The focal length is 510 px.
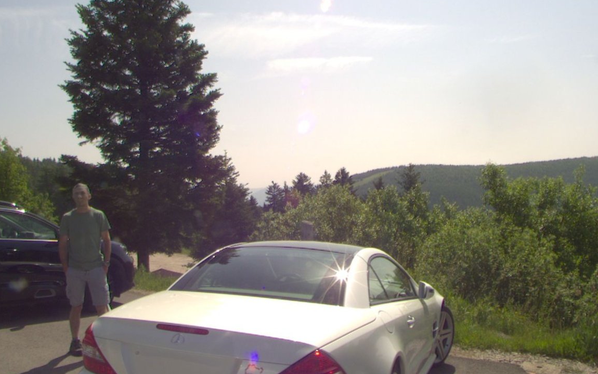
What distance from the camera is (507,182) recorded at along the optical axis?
54.3 feet

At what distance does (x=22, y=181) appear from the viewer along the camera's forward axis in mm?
20830

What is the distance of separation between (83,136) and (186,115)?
186 inches

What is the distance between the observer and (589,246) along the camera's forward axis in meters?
15.4

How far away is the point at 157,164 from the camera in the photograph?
1616 centimetres

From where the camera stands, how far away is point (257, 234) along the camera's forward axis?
28.1 metres

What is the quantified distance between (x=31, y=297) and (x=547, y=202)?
15.1 m

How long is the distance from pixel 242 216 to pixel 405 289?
26.1 metres

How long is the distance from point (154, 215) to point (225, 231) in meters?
12.3

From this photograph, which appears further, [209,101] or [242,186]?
[242,186]

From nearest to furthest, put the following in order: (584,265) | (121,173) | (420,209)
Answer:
(584,265), (121,173), (420,209)

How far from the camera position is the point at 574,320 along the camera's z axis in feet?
42.2

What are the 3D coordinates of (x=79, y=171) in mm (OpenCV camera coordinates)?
(-7414, -499, 16936)

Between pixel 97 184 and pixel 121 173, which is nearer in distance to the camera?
pixel 121 173

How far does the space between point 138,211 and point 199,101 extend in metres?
4.19

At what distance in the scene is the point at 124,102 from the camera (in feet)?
52.8

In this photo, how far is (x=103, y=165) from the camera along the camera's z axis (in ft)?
53.3

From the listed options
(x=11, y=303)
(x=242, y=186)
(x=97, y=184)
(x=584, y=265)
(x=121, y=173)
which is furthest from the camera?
(x=242, y=186)

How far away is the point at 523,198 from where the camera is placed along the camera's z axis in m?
16.1

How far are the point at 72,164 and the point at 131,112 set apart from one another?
250cm

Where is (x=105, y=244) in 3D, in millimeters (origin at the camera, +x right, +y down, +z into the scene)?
(-2100, 594, 5420)

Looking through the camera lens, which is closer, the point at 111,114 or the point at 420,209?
the point at 111,114

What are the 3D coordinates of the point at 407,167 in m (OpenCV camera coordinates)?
(5.99, -1.04, 28.70)
